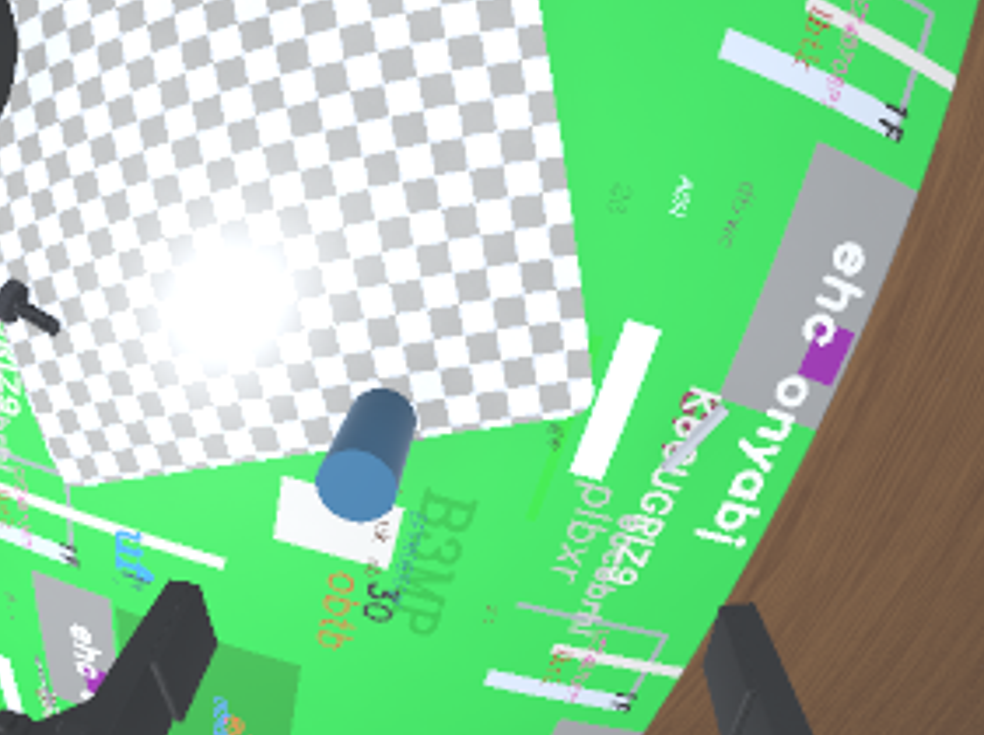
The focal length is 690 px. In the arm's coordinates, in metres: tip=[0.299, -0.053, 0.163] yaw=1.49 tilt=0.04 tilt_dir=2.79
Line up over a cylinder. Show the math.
Cylinder: at (369, 456)
Spot straight below the gripper: (480, 374)
Error right in the picture ~ -0.034 m
Error up in the picture ~ -0.009 m
Picture right, in the arm's axes = (cos(yaw), sin(yaw)) = (cos(1.49), sin(1.49)) = (0.081, 0.997)
Picture up, in the arm's axes = (-sin(yaw), cos(yaw)) = (-0.997, 0.081)
Move = error right * picture right + error up * picture up = -0.034 * (0.081, 0.997) + (-0.009) * (-0.997, 0.081) = (0.006, -0.035) m
New position = tip + move = (0.299, -0.053) + (0.006, -0.035) = (0.305, -0.088) m
Length of the move = sqrt(0.006**2 + (-0.035)**2) = 0.036 m
Already lined up (within 0.02 m)? 0.036 >= 0.02, so no
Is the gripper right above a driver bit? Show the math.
Driver bit: at (695, 435)
Spot straight below the gripper: (480, 374)
Error right in the picture ~ 0.088 m
Error up in the picture ~ -0.024 m
Picture right, in the arm's axes = (cos(yaw), sin(yaw)) = (cos(1.49), sin(1.49)) = (0.081, 0.997)
Picture up, in the arm's axes = (-sin(yaw), cos(yaw)) = (-0.997, 0.081)
Move = error right * picture right + error up * picture up = 0.088 * (0.081, 0.997) + (-0.024) * (-0.997, 0.081) = (0.031, 0.086) m
New position = tip + move = (0.299, -0.053) + (0.031, 0.086) = (0.330, 0.033) m
Length of the move = sqrt(0.031**2 + 0.086**2) = 0.091 m
Lined up (within 0.02 m)? 0.091 >= 0.02, so no
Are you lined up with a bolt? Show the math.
Bolt: at (22, 306)
Spot straight below the gripper: (480, 374)
Error right in the picture ~ -0.197 m
Error up in the picture ~ 0.037 m
Picture right, in the arm's axes = (cos(yaw), sin(yaw)) = (cos(1.49), sin(1.49)) = (0.081, 0.997)
Picture up, in the arm's axes = (-sin(yaw), cos(yaw)) = (-0.997, 0.081)
Move = error right * picture right + error up * picture up = -0.197 * (0.081, 0.997) + 0.037 * (-0.997, 0.081) = (-0.053, -0.193) m
New position = tip + move = (0.299, -0.053) + (-0.053, -0.193) = (0.246, -0.246) m
Length of the move = sqrt((-0.053)**2 + (-0.193)**2) = 0.200 m
Lined up (within 0.02 m)? 0.200 >= 0.02, so no
